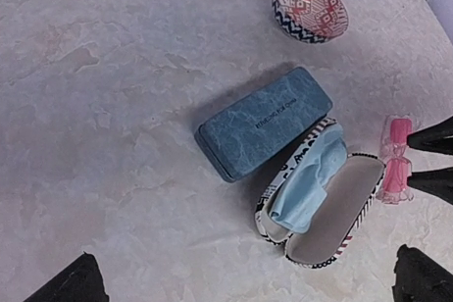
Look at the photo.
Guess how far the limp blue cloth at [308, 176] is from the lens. Approximately 35.1 centimetres.
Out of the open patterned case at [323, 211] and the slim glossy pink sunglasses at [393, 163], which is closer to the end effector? The open patterned case sits closer.
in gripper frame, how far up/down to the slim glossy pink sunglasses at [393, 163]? You'd move 17.1 centimetres down.
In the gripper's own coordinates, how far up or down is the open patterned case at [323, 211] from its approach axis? Move 17.3 centimetres down.
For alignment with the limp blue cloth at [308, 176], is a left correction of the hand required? no
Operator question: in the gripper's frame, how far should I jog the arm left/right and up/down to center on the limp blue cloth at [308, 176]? Move the gripper 6.6 centimetres right and 13.6 centimetres down.
